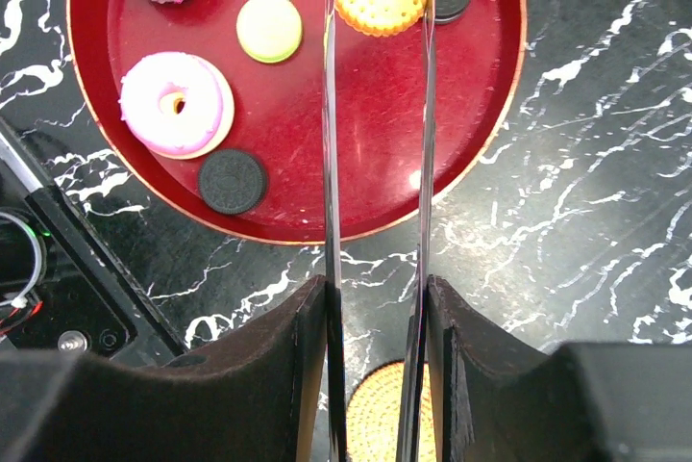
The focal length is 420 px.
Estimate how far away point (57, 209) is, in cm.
29.6
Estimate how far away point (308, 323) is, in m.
0.107
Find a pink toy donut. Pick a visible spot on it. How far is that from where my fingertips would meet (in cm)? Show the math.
Where the fingertips would meet: at (376, 284), depth: about 14.9 cm
Pink toy donut: at (175, 90), depth: about 27.2 cm
Forward = object depth - fingertip depth = 27.2 - 14.9 = 12.3 cm
Right of the fingertips: about -13.9 cm
Down from the fingertips: about -11.3 cm
Total distance = sqrt(forward^2 + right^2 + down^2) = sqrt(12.3^2 + (-13.9)^2 + (-11.3)^2) = 21.7 cm
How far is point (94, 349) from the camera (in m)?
0.296
